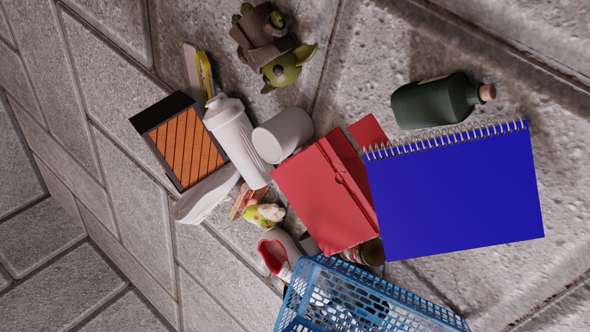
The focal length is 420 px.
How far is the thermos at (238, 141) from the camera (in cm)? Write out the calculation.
Edges: (213, 96), (267, 185)
Physical span across the view ≈ 23.2 cm
Span in the image = √((267 - 213)² + (185 - 96)²) = 104 px
Depth = focal length · physical span / span in the image = 420 · 23.2 / 104 = 93.7 cm
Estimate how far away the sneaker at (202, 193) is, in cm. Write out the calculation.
Edges: (176, 221), (237, 168)
Physical span across the view ≈ 20.6 cm
Span in the image = √((237 - 176)² + (221 - 168)²) = 81 px
Depth = focal length · physical span / span in the image = 420 · 20.6 / 81 = 106.8 cm
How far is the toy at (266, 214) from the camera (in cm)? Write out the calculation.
Edges: (241, 215), (285, 215)
Physical span across the view ≈ 10.9 cm
Span in the image = 285 - 241 = 44 px
Depth = focal length · physical span / span in the image = 420 · 10.9 / 44 = 104.0 cm
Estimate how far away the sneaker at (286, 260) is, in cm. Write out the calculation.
Edges: (261, 236), (290, 282)
Physical span across the view ≈ 13.5 cm
Span in the image = √((290 - 261)² + (282 - 236)²) = 54 px
Depth = focal length · physical span / span in the image = 420 · 13.5 / 54 = 105.0 cm
